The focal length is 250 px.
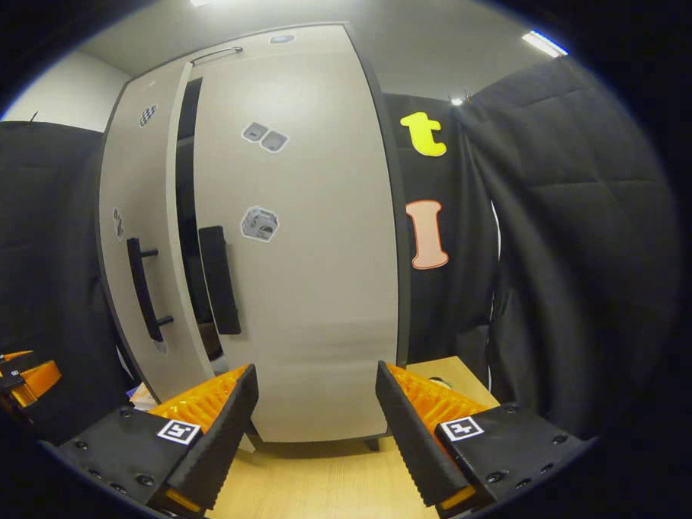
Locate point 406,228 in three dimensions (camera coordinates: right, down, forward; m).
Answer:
(0.076, -0.044, 0.295)

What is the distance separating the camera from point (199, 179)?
24.7 cm

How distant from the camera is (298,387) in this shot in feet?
1.00

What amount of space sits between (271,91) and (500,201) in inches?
37.93

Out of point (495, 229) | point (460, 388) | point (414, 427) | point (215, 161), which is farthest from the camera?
point (495, 229)

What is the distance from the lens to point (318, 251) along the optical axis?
0.28 metres

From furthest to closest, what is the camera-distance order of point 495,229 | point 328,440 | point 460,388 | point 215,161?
point 495,229 > point 460,388 > point 328,440 > point 215,161

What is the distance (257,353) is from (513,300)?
1.01 meters

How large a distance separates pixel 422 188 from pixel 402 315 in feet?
2.67

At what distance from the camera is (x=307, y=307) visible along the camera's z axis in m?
0.29

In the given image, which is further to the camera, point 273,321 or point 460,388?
point 460,388

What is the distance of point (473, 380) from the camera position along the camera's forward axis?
647 millimetres

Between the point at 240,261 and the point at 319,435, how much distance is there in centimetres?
37.7

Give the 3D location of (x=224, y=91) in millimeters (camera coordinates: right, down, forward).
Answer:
(-161, -279, 236)

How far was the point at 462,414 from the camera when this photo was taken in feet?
0.26

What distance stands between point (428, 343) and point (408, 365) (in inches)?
8.16

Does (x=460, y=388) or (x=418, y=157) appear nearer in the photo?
(x=460, y=388)

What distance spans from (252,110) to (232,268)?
0.24 m

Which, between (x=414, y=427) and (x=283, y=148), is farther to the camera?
(x=283, y=148)

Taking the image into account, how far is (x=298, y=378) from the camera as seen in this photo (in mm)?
302

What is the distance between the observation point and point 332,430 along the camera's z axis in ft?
1.09

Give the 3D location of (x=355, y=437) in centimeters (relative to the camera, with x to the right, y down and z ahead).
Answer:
(3.2, 37.7, 34.5)

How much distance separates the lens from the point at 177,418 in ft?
0.21
